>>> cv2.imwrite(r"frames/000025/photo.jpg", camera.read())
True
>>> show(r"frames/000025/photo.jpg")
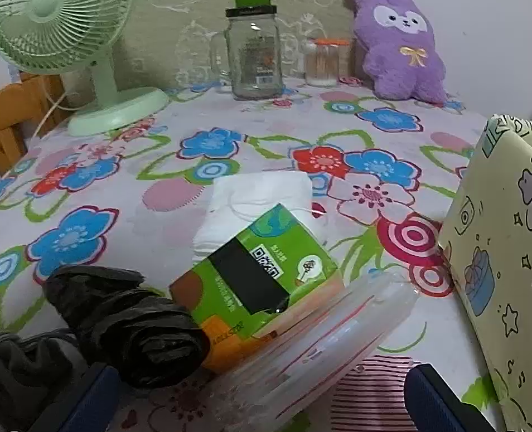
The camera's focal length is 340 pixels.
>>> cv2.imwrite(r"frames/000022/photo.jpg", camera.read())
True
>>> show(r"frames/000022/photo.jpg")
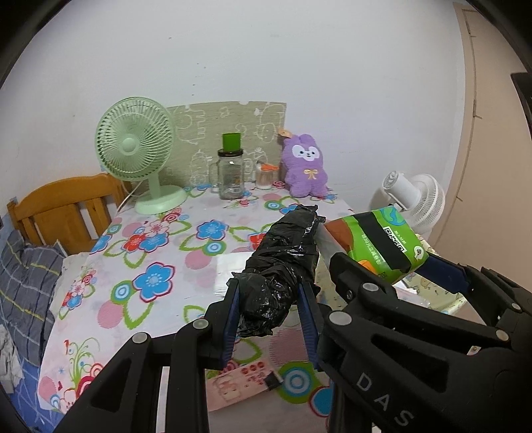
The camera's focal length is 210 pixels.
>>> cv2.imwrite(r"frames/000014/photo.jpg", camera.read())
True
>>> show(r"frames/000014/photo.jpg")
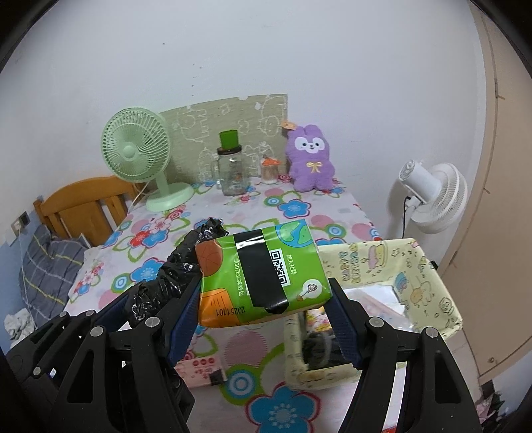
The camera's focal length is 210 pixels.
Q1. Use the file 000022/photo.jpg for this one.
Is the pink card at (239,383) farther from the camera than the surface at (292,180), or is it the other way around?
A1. The surface at (292,180).

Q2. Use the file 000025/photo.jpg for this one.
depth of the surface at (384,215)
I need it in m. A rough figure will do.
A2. 0.24 m.

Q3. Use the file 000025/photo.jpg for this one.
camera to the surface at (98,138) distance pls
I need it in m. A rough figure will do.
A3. 0.43 m.

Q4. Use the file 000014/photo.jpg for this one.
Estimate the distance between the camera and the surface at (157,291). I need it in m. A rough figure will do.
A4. 0.12 m.

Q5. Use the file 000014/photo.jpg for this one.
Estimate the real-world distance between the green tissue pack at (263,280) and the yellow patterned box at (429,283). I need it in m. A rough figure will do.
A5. 0.23 m.

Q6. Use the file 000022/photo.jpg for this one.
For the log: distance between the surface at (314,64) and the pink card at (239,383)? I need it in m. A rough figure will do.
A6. 0.82 m.

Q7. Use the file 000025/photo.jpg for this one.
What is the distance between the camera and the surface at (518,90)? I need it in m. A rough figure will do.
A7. 0.58 m.

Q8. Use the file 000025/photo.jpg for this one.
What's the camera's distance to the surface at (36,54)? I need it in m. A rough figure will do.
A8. 0.34 m.

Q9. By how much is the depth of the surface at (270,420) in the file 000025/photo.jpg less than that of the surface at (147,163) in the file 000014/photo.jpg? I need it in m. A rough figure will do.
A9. 0.34 m.

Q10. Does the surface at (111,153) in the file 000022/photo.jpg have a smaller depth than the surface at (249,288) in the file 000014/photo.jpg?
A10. No.

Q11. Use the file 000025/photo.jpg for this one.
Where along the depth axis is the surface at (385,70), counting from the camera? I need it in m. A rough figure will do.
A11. 0.46 m.

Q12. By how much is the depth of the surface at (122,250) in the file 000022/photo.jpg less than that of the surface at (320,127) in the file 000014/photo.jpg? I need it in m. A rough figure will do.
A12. 0.23 m.

